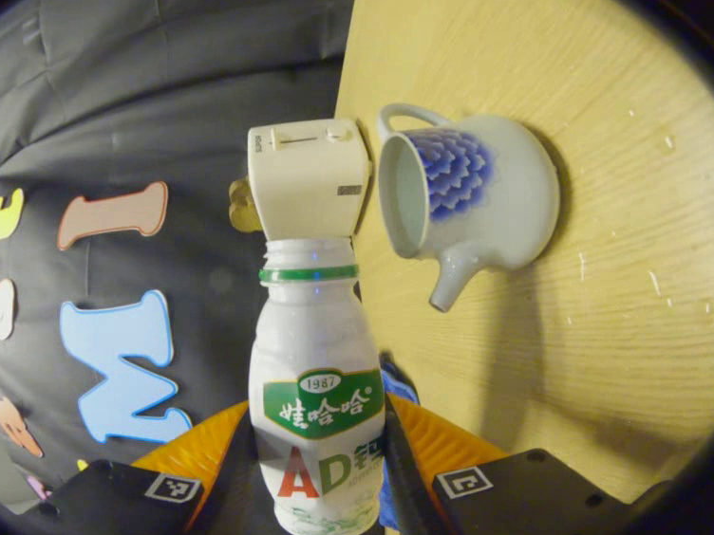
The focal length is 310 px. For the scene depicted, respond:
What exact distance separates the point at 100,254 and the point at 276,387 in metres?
0.65

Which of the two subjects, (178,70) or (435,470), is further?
(178,70)

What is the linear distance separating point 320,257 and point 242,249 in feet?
1.57

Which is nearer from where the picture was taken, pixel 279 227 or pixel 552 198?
pixel 552 198

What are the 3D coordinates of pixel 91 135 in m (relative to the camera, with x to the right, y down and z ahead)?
(-0.644, -0.389, 0.468)

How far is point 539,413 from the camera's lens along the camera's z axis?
0.432 ft

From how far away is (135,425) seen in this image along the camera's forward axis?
0.41 metres

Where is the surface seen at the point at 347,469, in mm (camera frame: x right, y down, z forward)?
(0, 94, 99)

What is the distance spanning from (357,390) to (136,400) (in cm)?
59.1

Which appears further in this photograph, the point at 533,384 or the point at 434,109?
the point at 434,109

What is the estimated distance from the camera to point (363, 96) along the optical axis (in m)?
0.35

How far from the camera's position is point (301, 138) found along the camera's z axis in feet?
1.17

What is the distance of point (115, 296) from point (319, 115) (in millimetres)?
597

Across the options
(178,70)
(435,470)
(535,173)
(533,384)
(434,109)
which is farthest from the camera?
(178,70)

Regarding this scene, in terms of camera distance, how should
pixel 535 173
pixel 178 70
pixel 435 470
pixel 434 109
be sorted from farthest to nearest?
1. pixel 178 70
2. pixel 434 109
3. pixel 535 173
4. pixel 435 470

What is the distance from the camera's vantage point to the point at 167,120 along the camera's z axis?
1.621ft

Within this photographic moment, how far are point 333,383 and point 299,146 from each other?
342 millimetres

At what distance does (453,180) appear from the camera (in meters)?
0.10

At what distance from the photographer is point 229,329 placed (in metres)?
0.50

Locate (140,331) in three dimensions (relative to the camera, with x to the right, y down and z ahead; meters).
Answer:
(-0.412, 0.143, 0.463)

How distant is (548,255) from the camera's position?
12.8cm

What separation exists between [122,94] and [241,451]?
72.9 centimetres

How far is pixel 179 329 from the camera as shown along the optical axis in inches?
19.00
